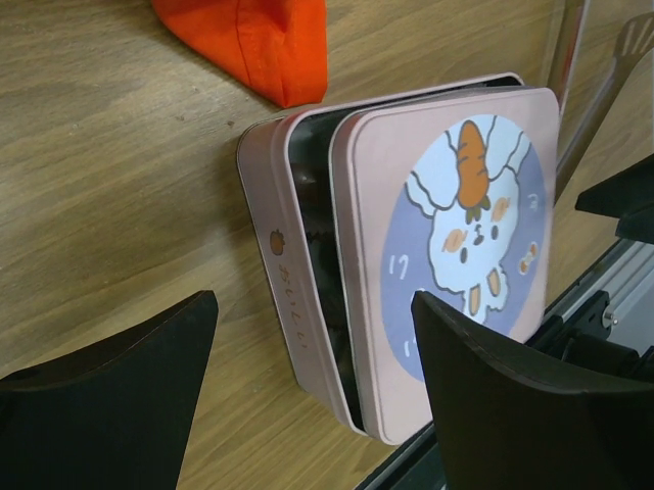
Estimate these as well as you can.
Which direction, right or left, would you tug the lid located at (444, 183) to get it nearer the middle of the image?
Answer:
left
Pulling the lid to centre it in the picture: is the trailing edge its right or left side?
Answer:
right
